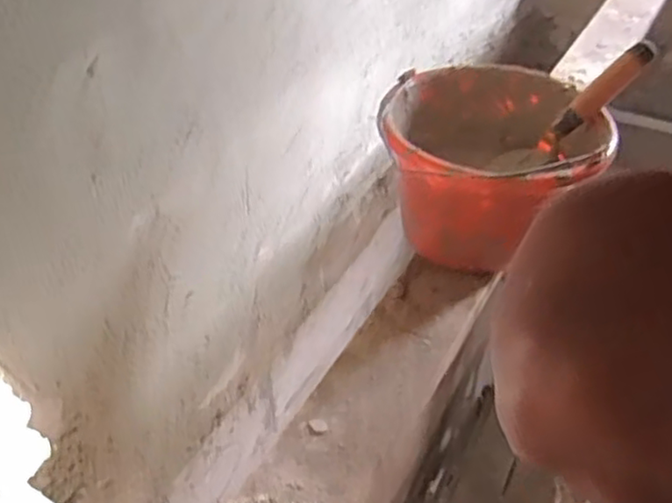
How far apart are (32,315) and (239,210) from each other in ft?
1.190

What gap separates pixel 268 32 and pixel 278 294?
437 millimetres

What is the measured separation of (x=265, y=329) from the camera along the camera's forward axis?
43.82 inches

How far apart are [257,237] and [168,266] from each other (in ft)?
0.728

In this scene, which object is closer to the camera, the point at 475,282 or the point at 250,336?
the point at 475,282

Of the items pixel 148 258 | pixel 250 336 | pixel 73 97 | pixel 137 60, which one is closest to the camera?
pixel 73 97

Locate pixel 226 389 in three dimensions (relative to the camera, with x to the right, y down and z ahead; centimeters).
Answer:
(-17.8, 22.5, 104.3)

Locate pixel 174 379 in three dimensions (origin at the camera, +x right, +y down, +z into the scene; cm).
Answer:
(-22.5, 17.8, 88.6)

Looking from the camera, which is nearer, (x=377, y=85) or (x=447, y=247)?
(x=447, y=247)

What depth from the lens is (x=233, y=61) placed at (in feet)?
2.595

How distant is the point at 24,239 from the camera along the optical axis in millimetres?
581

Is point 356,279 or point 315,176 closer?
point 315,176

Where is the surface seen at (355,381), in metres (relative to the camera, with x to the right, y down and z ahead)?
(0.019, 0.129, 0.640)

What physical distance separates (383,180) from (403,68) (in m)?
0.224

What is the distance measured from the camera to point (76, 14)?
1.886 feet

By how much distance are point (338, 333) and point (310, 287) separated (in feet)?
0.906

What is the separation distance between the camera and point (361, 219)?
132.8 centimetres

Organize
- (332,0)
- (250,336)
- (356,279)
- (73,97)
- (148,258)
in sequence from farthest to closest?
(356,279) → (250,336) → (332,0) → (148,258) → (73,97)

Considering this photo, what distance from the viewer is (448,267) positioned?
79.6 centimetres

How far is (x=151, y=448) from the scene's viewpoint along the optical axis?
898 mm

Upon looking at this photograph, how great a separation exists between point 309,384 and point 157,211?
71.4cm

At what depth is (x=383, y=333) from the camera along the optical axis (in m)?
0.690

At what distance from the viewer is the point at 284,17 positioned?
2.811ft
